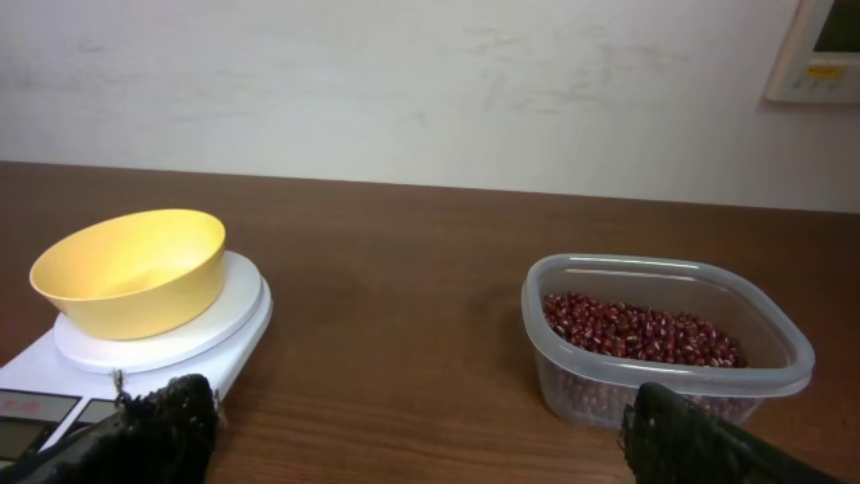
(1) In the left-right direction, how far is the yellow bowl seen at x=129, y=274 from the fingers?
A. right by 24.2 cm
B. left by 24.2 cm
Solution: B
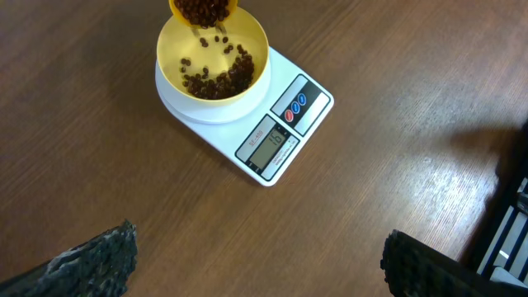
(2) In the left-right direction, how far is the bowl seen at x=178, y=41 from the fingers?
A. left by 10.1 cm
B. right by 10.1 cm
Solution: A
